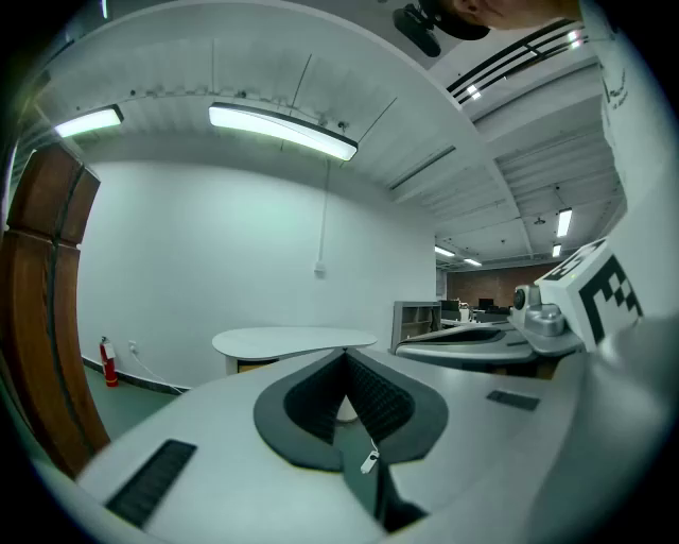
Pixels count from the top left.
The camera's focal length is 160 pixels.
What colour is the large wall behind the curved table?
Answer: White
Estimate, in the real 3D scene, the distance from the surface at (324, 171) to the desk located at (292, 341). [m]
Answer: About 1.71 metres apart.
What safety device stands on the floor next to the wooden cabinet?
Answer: A fire extinguisher
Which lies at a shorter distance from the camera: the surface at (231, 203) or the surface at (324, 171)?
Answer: The surface at (231, 203), it seems.
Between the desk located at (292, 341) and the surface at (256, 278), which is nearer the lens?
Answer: The closer one is the desk located at (292, 341).
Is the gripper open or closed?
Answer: Open
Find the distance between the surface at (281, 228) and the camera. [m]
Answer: Looks like 1.39 metres.
